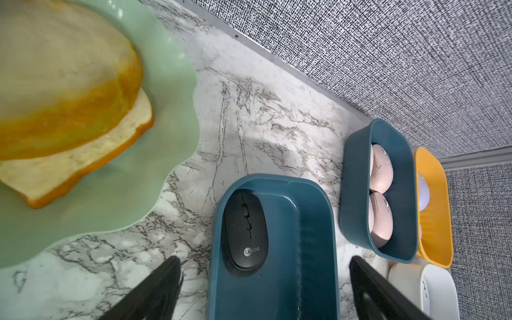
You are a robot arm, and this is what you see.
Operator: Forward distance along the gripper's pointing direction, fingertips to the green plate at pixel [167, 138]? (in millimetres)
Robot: 122 mm
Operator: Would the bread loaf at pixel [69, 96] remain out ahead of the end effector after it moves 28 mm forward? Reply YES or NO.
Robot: YES
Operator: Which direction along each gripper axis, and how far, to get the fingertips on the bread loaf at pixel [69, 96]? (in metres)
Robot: left by 0.131 m, up by 0.071 m, forward by 0.066 m
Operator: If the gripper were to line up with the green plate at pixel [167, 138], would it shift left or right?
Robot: left
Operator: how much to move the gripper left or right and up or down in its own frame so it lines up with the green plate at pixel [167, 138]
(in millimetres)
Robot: left by 102 mm, up by 22 mm
